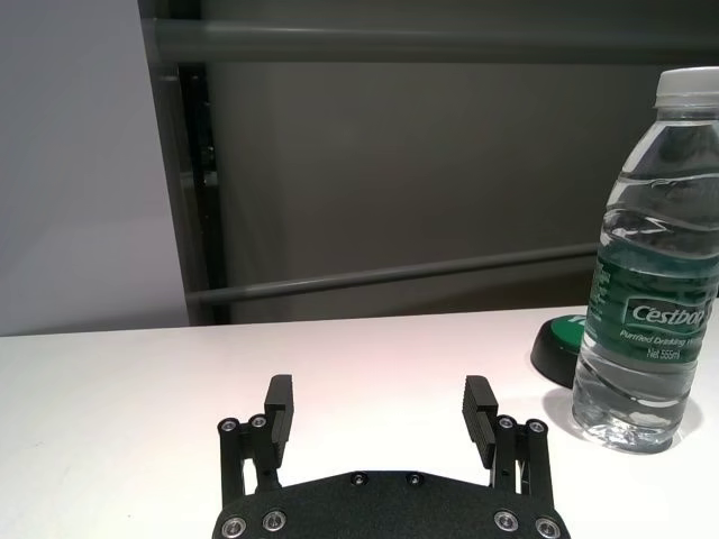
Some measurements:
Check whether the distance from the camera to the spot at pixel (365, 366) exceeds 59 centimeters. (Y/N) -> N.
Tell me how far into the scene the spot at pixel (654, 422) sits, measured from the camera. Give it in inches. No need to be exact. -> 11 inches.
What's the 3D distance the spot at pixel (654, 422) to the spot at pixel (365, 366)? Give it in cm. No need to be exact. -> 21 centimeters.
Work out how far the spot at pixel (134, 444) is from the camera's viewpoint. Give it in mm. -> 291 millimeters.
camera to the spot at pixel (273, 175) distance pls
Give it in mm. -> 806 millimeters.
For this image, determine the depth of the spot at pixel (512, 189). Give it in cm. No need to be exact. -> 94 centimeters.
